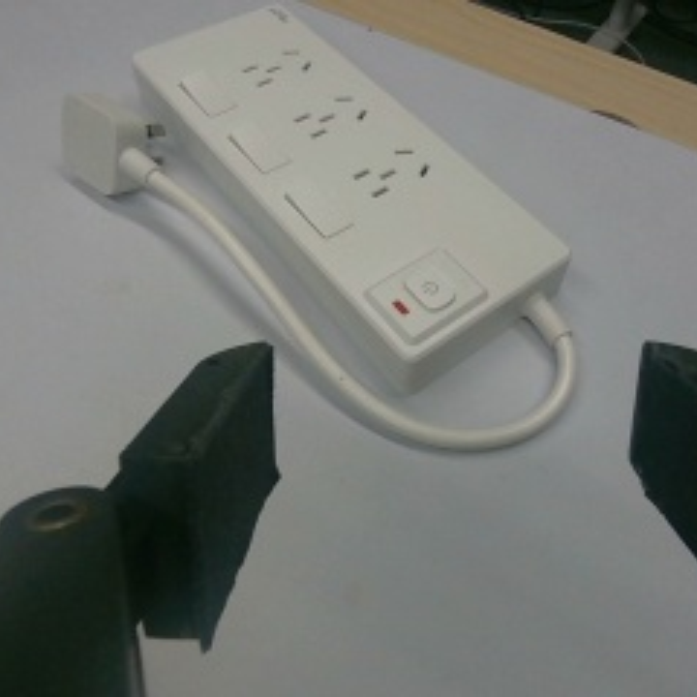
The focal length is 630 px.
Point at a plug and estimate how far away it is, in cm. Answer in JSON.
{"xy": [106, 129], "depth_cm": 25.8}
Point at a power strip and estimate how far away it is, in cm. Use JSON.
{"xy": [408, 242], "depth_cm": 24.4}
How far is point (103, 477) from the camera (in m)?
0.211
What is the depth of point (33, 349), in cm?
23.6
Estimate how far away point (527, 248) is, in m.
0.246
